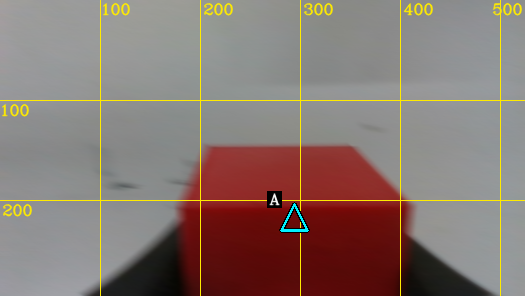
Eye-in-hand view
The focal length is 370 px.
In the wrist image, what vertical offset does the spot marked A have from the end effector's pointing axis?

The spot marked A is 2.9 centimetres up.

